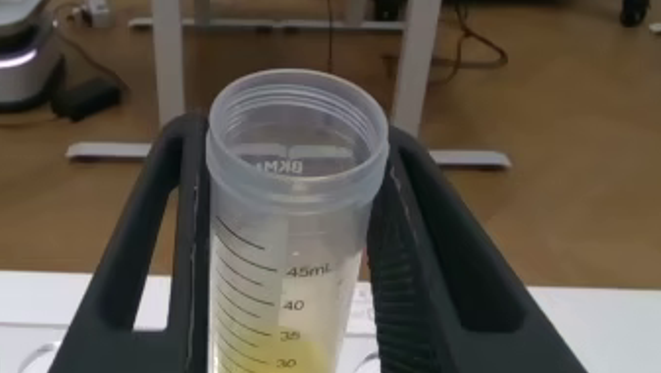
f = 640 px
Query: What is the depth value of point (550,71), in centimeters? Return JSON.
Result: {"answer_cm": 231.2}
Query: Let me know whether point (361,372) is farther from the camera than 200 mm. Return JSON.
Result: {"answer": true}
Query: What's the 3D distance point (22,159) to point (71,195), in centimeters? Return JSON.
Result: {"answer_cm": 23.7}
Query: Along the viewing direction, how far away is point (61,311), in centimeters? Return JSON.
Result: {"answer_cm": 31.2}
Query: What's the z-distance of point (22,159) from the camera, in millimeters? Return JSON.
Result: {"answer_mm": 1632}
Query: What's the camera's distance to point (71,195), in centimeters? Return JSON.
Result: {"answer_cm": 152.4}
